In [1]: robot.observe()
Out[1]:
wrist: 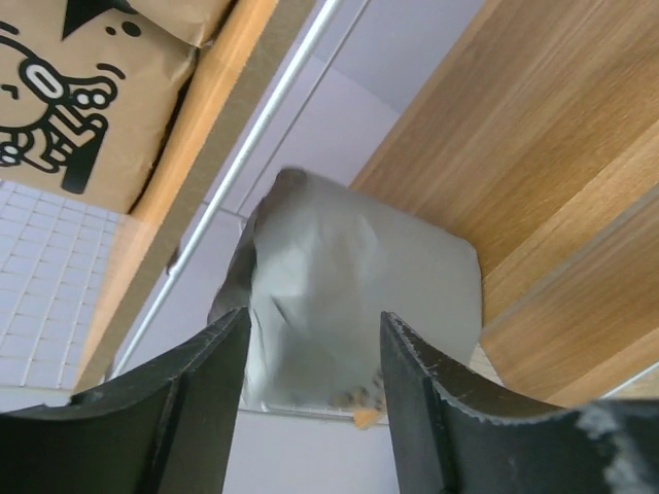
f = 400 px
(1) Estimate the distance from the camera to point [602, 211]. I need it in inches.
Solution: In camera coordinates, point [602, 211] has a depth of 7.0 in.
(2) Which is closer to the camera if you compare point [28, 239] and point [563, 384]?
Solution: Between point [28, 239] and point [563, 384], the one more in the foreground is point [28, 239].
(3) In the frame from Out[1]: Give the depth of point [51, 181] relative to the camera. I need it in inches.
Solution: From where the picture was taken, point [51, 181] is about 7.1 in away.
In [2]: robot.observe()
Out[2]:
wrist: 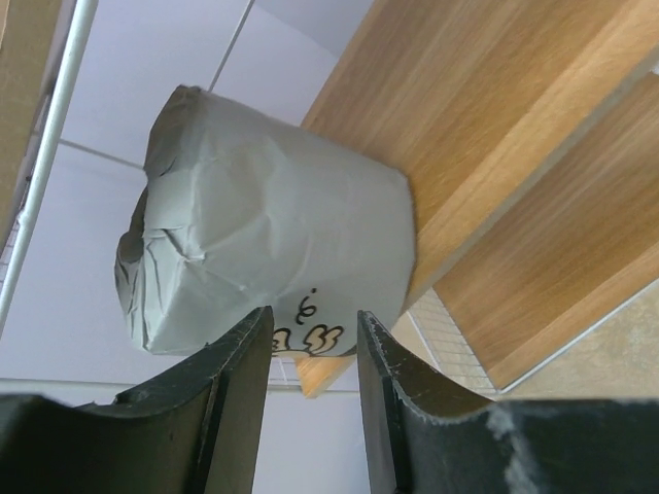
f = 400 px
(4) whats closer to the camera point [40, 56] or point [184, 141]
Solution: Measured from the camera, the closer of point [40, 56] and point [184, 141] is point [40, 56].
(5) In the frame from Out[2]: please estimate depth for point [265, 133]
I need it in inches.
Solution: From where the picture was taken, point [265, 133] is about 6.5 in away.
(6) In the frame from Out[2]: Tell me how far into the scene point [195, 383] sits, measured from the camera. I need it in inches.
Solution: Seen from the camera, point [195, 383] lies at a depth of 3.1 in.
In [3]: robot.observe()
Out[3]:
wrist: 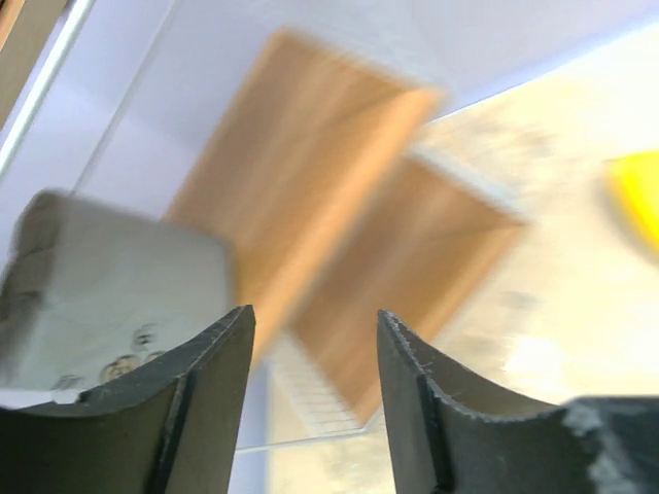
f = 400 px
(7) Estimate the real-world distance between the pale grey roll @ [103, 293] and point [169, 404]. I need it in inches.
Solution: The real-world distance between the pale grey roll @ [103, 293] and point [169, 404] is approximately 6.4 in.
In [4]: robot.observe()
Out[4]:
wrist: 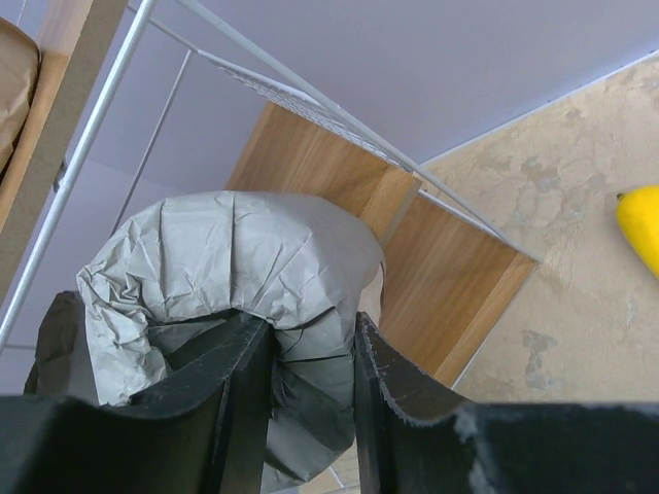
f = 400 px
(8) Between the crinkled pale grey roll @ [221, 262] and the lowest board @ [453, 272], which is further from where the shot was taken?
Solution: In this photo, of the lowest board @ [453, 272] and the crinkled pale grey roll @ [221, 262], the more distant one is the lowest board.
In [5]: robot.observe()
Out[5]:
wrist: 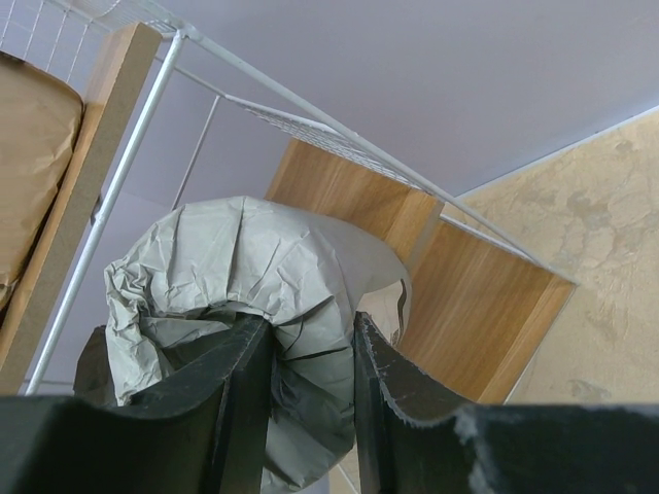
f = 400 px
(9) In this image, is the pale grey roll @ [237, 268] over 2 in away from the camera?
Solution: yes
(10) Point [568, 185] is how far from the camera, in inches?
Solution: Looking through the camera, point [568, 185] is about 16.6 in away.
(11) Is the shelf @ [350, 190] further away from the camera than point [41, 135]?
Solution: yes
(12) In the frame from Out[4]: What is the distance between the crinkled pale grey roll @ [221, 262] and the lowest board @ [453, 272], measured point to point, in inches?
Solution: Between the crinkled pale grey roll @ [221, 262] and the lowest board @ [453, 272], the distance is 14.8 in.
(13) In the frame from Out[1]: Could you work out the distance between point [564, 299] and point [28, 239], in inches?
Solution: The actual distance between point [564, 299] and point [28, 239] is close to 19.8 in.
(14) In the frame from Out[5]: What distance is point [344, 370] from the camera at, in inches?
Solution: From where the picture was taken, point [344, 370] is about 5.0 in away.
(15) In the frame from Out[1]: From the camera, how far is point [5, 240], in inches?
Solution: The distance from the camera to point [5, 240] is 12.6 in.
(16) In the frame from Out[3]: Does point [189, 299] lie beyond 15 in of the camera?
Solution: no
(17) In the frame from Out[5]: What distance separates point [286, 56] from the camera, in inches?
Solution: Point [286, 56] appears at a camera distance of 13.9 in.
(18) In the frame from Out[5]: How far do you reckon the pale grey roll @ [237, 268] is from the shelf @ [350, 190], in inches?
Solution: The distance from the pale grey roll @ [237, 268] to the shelf @ [350, 190] is 6.8 in.
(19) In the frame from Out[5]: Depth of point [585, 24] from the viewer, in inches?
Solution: Point [585, 24] has a depth from the camera of 12.6 in.
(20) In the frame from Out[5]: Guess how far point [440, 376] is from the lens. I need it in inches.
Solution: Point [440, 376] lies at roughly 18.0 in from the camera.
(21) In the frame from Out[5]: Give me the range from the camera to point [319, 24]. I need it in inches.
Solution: The photo places point [319, 24] at a depth of 12.8 in.
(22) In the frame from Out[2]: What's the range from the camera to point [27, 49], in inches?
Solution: Point [27, 49] is at a depth of 3.6 in.
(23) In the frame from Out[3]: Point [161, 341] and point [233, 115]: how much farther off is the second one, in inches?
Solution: Relative to point [161, 341], point [233, 115] is further back by 3.6 in.
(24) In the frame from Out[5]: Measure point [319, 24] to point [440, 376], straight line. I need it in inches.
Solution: In the real scene, point [319, 24] and point [440, 376] are separated by 14.8 in, point to point.
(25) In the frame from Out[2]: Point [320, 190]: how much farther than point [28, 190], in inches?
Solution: The distance from the camera to point [320, 190] exceeds that to point [28, 190] by 2.2 in.
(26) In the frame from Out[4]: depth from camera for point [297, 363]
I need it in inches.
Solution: Point [297, 363] is at a depth of 5.0 in.
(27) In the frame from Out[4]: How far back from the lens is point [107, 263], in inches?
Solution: Measured from the camera, point [107, 263] is 4.9 in away.
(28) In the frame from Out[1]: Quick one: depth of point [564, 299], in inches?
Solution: From where the picture was taken, point [564, 299] is about 16.2 in away.
